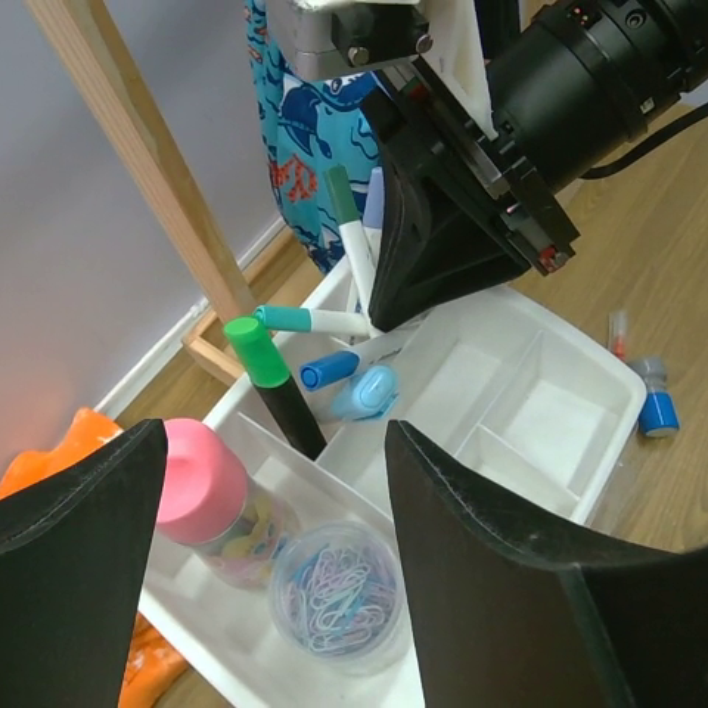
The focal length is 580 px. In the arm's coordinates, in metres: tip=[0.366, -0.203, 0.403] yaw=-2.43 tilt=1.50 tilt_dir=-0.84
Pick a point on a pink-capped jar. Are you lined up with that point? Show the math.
Pink-capped jar: at (214, 509)
Going straight down, the gripper lands at: (365, 573)
Error right in the image: about -0.044 m
Error up in the image: about 0.009 m
Image right, in the arm's axes = (cos(yaw), sin(yaw)) = (cos(-2.43), sin(-2.43)) = (-0.757, -0.653)
Image up, in the arm's axes = (-sin(yaw), cos(yaw)) = (0.653, -0.757)
Move = error right * image right + error up * image up = -0.044 * (-0.757, -0.653) + 0.009 * (0.653, -0.757) = (0.039, 0.022) m
Target = tip + move = (0.366, -0.203) + (0.039, 0.022) = (0.405, -0.181) m
Distance to move = sqrt(0.039^2 + 0.022^2) = 0.045 m
Lined up (within 0.02 m)? 0.045 >= 0.02, so no
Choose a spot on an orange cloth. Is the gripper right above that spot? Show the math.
Orange cloth: at (155, 664)
Going straight down, the gripper lands at: (365, 573)
Error right in the image: about -0.214 m
Error up in the image: about 0.000 m
Image right, in the arm's axes = (cos(yaw), sin(yaw)) = (cos(-2.43), sin(-2.43)) = (-0.757, -0.653)
Image up, in the arm's axes = (-sin(yaw), cos(yaw)) = (0.653, -0.757)
Move = error right * image right + error up * image up = -0.214 * (-0.757, -0.653) + 0.000 * (0.653, -0.757) = (0.162, 0.140) m
Target = tip + move = (0.366, -0.203) + (0.162, 0.140) = (0.528, -0.063) m
Distance to move = sqrt(0.162^2 + 0.140^2) = 0.214 m
Lined up (within 0.02 m)? 0.214 >= 0.02, so no
